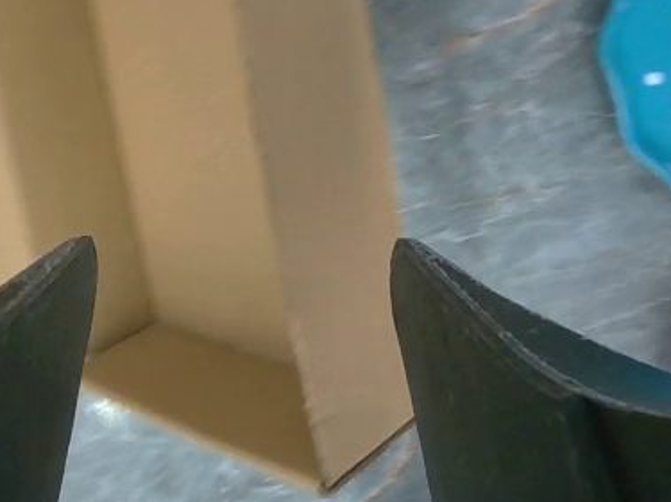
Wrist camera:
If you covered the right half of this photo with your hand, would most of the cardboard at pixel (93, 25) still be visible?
yes
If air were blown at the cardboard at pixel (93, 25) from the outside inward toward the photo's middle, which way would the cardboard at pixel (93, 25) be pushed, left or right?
right
